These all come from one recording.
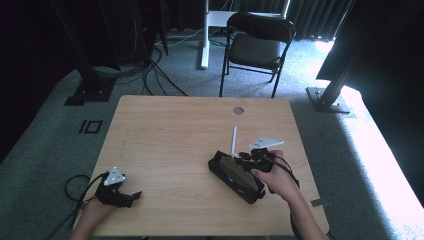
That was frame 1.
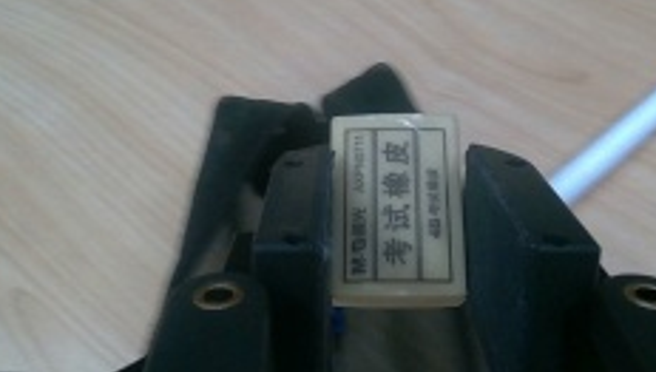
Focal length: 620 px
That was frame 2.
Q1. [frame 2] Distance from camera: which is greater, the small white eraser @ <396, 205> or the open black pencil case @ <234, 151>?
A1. open black pencil case

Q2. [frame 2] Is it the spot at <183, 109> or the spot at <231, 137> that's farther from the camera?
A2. spot at <183, 109>

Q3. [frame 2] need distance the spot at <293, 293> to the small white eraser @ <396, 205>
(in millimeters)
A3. 34

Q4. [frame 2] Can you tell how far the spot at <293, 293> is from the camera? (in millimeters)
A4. 76

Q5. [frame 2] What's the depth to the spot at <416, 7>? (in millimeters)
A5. 297

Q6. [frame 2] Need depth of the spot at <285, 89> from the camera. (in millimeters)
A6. 281

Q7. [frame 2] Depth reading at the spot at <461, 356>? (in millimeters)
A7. 212

